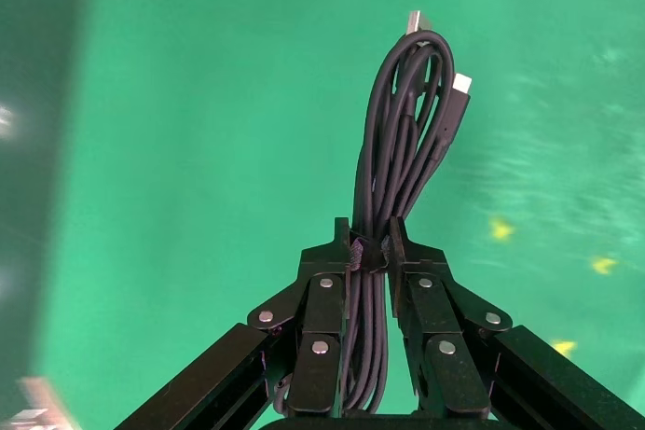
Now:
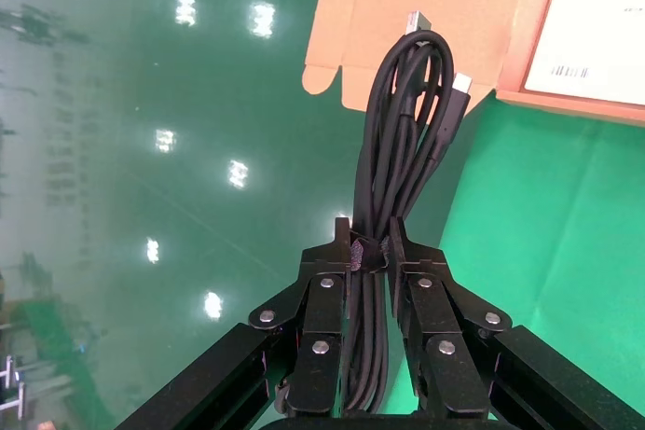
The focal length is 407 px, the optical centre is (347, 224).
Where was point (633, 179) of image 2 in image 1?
[292, 11]
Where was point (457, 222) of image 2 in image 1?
[106, 89]
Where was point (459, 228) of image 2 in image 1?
[110, 98]
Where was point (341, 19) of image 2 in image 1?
out of view
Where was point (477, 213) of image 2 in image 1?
[128, 73]
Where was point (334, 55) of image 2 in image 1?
out of view
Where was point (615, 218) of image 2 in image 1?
[279, 65]
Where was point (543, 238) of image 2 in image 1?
[207, 100]
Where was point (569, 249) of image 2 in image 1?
[234, 112]
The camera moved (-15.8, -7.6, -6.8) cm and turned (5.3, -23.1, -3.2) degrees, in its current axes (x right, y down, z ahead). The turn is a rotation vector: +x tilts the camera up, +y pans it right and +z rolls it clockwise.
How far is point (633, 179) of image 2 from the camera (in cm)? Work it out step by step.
Match in image 1: (292, 11)
Lens distortion: small
Without the rotation = (292, 11) rotated by (-5.3, 23.1, 3.2) degrees = (469, 53)
Shift in x = 469 − 633 = -164 px
Pixels from centre = 469 − 347 = 122 px
Depth = (focal length × move right − pixels from centre × move ahead) ÷ shift = (407 × (-15.8) − 122 × (-6.8)) ÷ (-164) = (-6430.6 − (-829.6)) ÷ (-164) = -5601 ÷ (-164) = 34.2 cm
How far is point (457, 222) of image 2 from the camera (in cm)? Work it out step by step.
Match in image 1: (106, 89)
Lens distortion: small
Without the rotation = (106, 89) rotated by (-5.3, 23.1, 3.2) degrees = (302, 137)
Shift in x = 302 − 457 = -155 px
Pixels from centre = 302 − 347 = -45 px
Depth = (focal length × move right − pixels from centre × move ahead) ÷ shift = (407 × (-15.8) − (-45) × (-6.8)) ÷ (-155) = (-6430.6 − 306) ÷ (-155) = -6736.6 ÷ (-155) = 43.5 cm
